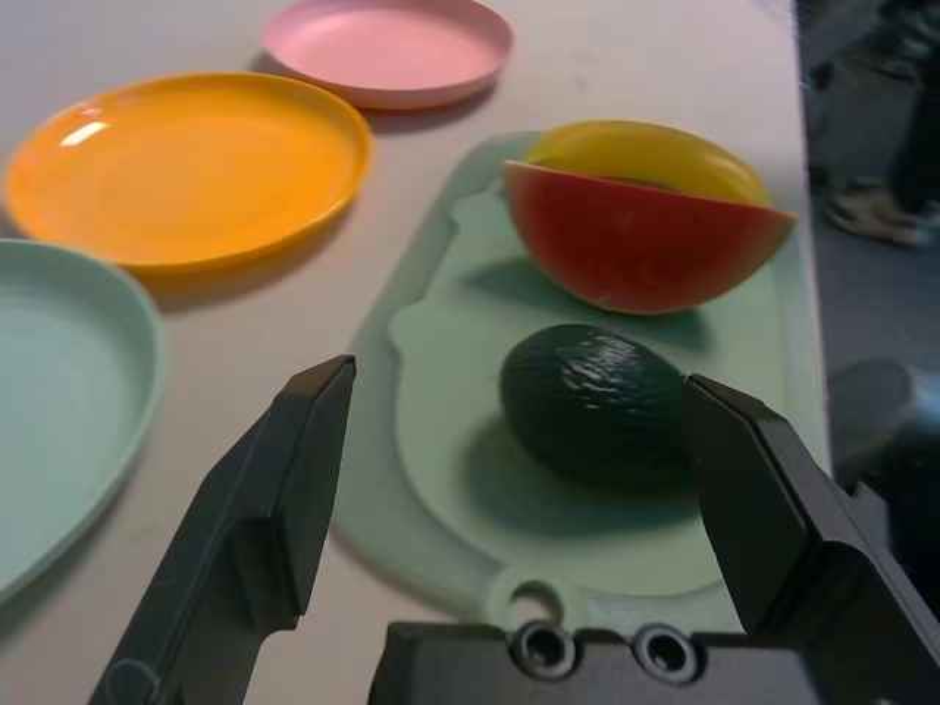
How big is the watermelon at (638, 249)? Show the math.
Actual size: about 9.8 cm
Edge pixels: (516, 227), (753, 270)
Apparent size = sqrt((753 - 516)^2 + (270 - 227)^2) = 241 px
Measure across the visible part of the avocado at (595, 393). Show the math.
Actual size: about 5.0 cm
Edge pixels: (595, 326), (595, 482)
Apparent size = 482 - 326 = 156 px
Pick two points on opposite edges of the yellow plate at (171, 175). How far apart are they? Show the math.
Actual size: about 18.8 cm
Edge pixels: (10, 211), (367, 132)
Apparent size = sqrt((367 - 10)^2 + (211 - 132)^2) = 366 px
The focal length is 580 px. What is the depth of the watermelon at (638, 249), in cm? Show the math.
Distance from the camera = focal length * actual size / apparent size = 580 * 9.8 / 241 = 23.6 cm
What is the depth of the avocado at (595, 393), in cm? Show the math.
Distance from the camera = focal length * actual size / apparent size = 580 * 5.0 / 156 = 18.6 cm
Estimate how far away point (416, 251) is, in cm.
30.6
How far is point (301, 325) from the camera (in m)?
0.268
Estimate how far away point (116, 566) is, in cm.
19.3
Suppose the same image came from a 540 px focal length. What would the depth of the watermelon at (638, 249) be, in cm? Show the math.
Distance from the camera = focal length * actual size / apparent size = 540 * 9.8 / 241 = 22.0 cm
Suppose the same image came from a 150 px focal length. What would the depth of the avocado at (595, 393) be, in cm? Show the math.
Distance from the camera = focal length * actual size / apparent size = 150 * 5.0 / 156 = 4.8 cm
